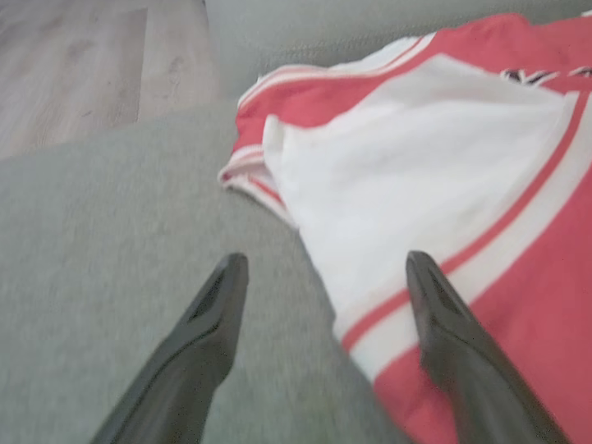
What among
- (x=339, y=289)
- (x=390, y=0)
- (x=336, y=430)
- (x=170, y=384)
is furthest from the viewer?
(x=390, y=0)

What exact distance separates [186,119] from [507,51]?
0.20 metres

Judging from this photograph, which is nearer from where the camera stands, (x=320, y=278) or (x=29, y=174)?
(x=320, y=278)

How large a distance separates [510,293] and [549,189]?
0.04m

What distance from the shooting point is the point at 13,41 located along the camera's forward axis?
5.967 ft

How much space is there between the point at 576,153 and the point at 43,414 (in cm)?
18.9

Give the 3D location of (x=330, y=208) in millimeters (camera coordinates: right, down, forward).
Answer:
(13, -5, 149)

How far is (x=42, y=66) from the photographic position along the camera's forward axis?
1531 millimetres

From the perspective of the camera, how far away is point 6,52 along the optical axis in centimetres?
172.2

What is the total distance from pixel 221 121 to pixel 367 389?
0.18 meters

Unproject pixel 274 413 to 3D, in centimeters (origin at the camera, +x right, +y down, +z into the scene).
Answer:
(-0.6, 5.2, 10.7)

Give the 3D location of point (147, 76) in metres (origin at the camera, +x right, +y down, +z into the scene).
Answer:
(-0.469, -0.461, 1.312)

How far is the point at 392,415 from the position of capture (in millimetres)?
91

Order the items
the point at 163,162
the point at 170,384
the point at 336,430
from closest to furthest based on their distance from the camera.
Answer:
1. the point at 170,384
2. the point at 336,430
3. the point at 163,162

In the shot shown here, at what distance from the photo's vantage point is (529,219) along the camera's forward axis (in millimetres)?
119

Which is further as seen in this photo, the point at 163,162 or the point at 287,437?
the point at 163,162

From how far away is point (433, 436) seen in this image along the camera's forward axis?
3.32 inches

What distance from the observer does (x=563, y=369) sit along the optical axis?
3.48 inches

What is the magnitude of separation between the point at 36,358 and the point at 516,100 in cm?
20.1

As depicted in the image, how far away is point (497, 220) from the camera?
0.404 feet

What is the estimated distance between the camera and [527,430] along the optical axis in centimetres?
5.7

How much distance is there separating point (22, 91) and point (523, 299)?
64.74 inches

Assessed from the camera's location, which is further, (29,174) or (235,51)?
(235,51)
